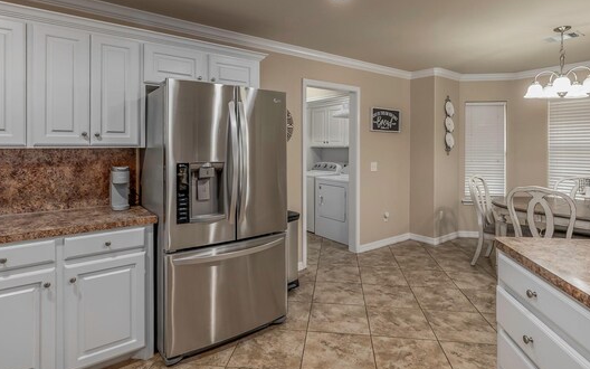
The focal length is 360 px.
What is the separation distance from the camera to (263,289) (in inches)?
105

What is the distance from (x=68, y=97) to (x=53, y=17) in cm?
49

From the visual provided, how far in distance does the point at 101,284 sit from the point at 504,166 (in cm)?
543

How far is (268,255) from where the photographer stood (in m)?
2.69

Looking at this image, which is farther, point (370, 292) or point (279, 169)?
point (370, 292)

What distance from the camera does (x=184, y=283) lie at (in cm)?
231

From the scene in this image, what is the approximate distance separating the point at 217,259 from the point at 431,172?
142 inches

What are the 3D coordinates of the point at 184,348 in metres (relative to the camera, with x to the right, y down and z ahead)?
(-0.71, 1.06, 2.33)

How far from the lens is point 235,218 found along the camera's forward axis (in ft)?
8.12

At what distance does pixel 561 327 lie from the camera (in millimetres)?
1187

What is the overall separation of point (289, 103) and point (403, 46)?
4.50ft

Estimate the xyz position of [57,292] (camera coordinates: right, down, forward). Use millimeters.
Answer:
(-1340, 608, 2018)

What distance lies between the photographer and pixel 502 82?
5.25 meters

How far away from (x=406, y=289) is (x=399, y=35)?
8.15 feet

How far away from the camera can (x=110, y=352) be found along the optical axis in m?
2.21

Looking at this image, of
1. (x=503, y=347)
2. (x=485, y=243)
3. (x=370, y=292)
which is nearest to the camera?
(x=503, y=347)

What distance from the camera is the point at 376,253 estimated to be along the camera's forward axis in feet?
15.5

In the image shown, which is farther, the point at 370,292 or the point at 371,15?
the point at 370,292

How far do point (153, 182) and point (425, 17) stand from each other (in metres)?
2.55

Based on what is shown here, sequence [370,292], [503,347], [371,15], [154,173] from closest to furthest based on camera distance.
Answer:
[503,347] → [154,173] → [371,15] → [370,292]

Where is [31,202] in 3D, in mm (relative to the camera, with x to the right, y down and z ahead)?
(-1831, 127, 2474)

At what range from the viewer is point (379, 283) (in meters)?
3.71

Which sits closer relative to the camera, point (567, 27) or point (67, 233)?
point (67, 233)
